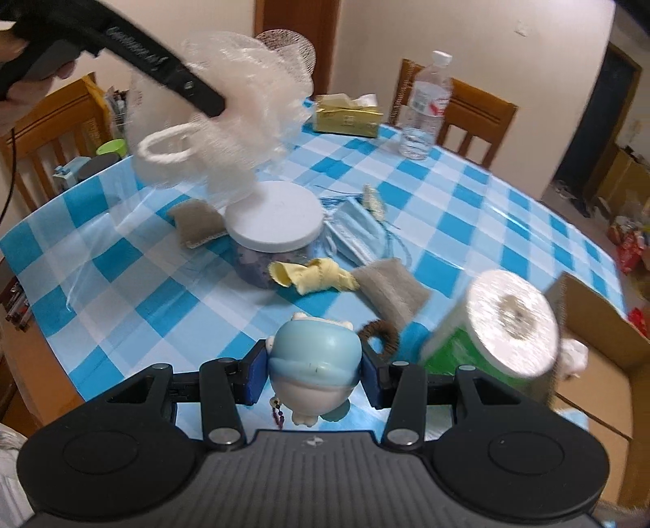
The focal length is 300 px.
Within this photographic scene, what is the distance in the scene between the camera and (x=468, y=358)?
7.98 inches

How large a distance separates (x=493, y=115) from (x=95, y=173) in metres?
0.991

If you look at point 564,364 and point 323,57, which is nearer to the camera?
point 564,364

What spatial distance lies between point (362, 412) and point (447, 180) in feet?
1.479

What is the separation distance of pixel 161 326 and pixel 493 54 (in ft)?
7.146

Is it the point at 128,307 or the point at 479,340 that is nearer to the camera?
the point at 479,340

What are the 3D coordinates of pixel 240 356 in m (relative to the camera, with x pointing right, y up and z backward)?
(-0.069, -0.072, -0.268)

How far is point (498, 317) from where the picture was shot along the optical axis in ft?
0.660

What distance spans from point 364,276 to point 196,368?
0.637 feet

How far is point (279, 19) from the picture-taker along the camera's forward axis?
1560 millimetres

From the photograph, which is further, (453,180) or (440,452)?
(453,180)

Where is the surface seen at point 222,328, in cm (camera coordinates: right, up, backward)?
(-9.1, -4.9, -28.4)

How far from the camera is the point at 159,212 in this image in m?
0.378

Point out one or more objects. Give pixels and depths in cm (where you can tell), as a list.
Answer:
- crumpled yellow cloth (313, 276): 30.1 cm
- wide white lid (274, 221): 28.2 cm
- brown hair tie (384, 334)
- wrapped toilet roll (501, 331): 19.4 cm
- pleated blue face mask (358, 233): 34.6 cm
- open cardboard box (601, 358)

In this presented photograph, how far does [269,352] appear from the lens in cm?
12.6

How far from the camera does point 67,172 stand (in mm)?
310

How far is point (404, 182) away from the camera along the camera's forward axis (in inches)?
18.99

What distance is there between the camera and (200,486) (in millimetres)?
40
